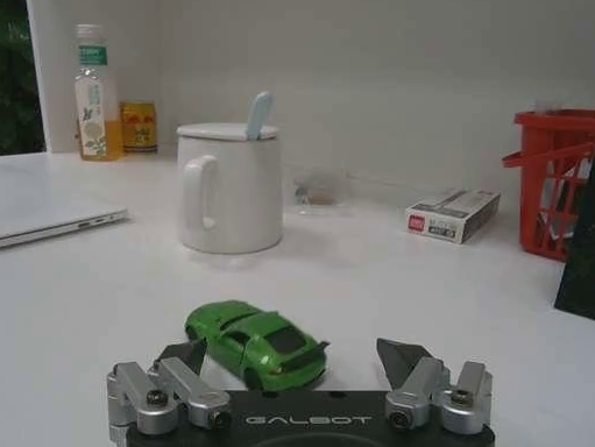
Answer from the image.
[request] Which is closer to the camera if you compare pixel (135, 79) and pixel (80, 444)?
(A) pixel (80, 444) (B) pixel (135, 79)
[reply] (A)
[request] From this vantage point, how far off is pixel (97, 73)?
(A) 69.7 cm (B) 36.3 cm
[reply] (A)
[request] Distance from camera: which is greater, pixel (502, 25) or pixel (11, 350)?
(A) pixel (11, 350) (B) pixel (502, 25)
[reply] (B)
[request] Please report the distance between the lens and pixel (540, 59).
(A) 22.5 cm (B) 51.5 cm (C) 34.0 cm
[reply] (B)
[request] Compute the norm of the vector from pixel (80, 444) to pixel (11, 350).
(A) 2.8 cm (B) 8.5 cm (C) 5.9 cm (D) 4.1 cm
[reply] (B)
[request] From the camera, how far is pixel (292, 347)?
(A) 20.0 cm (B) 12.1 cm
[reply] (A)
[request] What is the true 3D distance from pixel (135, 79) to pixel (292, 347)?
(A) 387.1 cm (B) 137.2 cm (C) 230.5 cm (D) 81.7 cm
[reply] (D)
